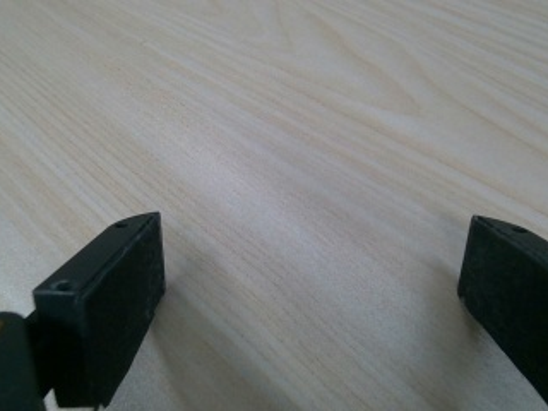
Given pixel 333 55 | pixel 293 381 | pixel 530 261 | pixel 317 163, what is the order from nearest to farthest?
pixel 530 261
pixel 293 381
pixel 317 163
pixel 333 55

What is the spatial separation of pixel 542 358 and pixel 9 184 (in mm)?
148

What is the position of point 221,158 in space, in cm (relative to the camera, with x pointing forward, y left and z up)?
(12.4, 1.7, 1.6)

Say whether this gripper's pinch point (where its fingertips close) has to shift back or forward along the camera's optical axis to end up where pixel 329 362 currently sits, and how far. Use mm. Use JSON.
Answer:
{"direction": "back", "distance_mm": 18}

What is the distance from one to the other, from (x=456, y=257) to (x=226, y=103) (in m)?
0.092

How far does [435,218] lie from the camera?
113 millimetres

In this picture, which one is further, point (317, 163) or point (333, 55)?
point (333, 55)

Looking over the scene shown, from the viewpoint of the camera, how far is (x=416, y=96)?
0.138 metres

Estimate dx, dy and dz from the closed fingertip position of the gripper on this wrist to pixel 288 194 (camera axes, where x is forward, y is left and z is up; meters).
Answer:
(0.005, 0.005, 0.010)

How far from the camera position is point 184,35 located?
0.154 metres

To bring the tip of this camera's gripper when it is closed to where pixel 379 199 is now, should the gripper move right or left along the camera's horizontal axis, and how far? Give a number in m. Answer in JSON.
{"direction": "right", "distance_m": 0.024}

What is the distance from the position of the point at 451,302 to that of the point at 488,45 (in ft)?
0.368

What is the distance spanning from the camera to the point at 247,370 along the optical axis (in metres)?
0.093

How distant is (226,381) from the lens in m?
0.092

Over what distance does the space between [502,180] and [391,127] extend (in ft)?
0.130

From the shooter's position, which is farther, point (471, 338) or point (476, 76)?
point (476, 76)

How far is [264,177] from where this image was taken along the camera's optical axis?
12.1 cm

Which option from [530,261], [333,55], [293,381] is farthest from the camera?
[333,55]

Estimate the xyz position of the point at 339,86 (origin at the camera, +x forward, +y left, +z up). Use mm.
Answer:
(140, -25, 45)

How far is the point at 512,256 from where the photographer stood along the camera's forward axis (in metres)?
0.073

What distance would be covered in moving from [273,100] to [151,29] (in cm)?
6.5

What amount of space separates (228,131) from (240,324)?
66 mm

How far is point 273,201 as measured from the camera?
4.60 inches

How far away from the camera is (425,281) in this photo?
10.4cm

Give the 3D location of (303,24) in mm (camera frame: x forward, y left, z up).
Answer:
(157, -13, 77)

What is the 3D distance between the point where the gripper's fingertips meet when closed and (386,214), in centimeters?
2.6

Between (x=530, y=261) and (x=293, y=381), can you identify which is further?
(x=293, y=381)
